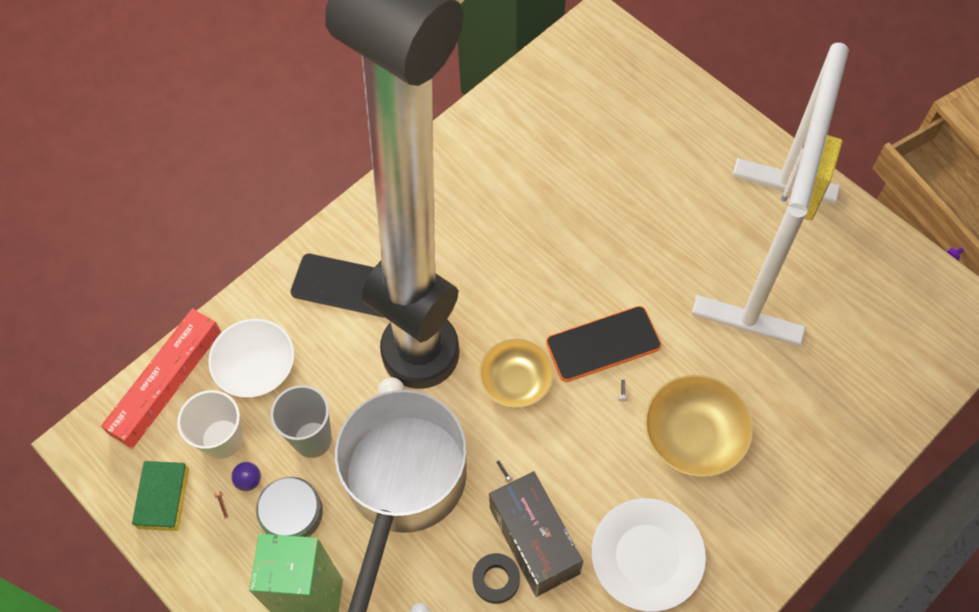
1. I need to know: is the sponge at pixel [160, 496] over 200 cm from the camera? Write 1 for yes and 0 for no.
0
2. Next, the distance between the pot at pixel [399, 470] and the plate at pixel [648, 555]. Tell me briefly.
Just about 35 cm.
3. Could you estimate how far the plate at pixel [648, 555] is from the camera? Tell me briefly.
Roughly 150 cm.
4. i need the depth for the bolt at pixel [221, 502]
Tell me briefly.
Estimated at 153 cm.
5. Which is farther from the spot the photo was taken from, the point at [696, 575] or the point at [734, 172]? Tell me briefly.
The point at [734, 172].
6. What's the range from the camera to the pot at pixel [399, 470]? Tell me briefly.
The depth is 155 cm.
